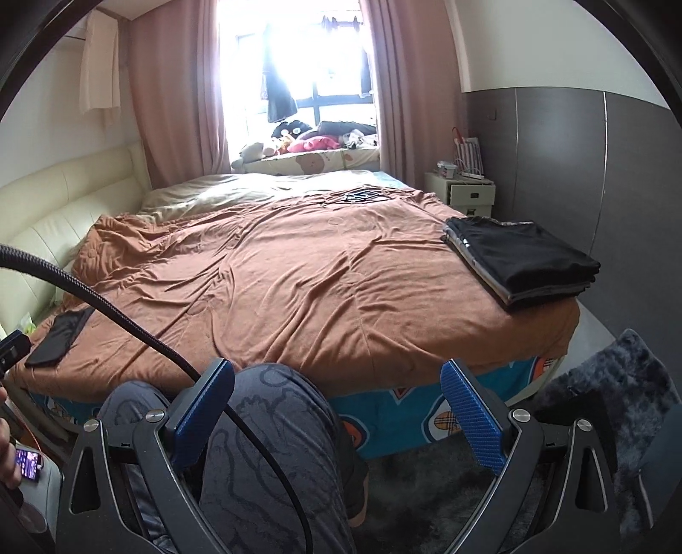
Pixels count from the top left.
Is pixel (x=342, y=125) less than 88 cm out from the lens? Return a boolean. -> False
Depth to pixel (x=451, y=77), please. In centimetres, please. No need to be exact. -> 102 cm.
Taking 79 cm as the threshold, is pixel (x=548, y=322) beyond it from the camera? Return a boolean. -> False
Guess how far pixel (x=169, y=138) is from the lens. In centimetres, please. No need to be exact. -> 99 cm.
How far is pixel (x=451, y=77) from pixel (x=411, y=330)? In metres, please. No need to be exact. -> 1.50 m.
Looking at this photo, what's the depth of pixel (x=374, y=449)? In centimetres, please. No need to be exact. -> 37 cm.
